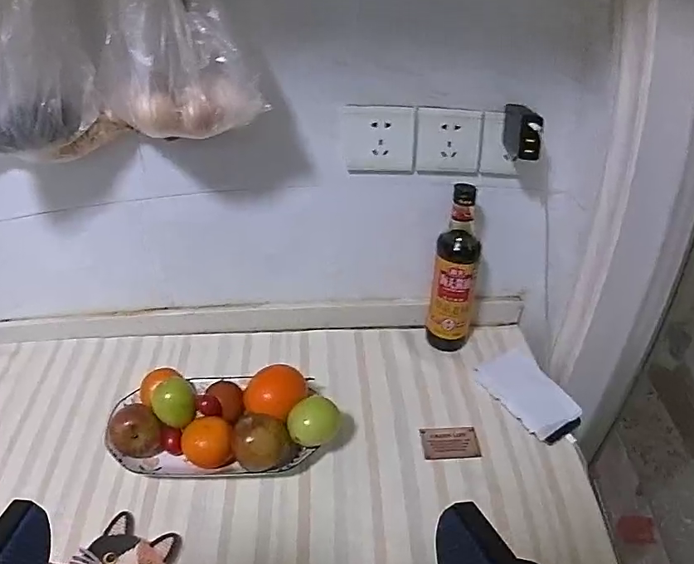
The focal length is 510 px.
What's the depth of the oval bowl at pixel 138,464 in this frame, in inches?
21.1
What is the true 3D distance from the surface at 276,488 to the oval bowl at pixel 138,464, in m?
0.166
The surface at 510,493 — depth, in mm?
548
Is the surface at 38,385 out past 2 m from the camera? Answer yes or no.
no
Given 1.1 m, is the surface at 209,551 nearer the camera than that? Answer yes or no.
yes
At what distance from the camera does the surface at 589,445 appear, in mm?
772
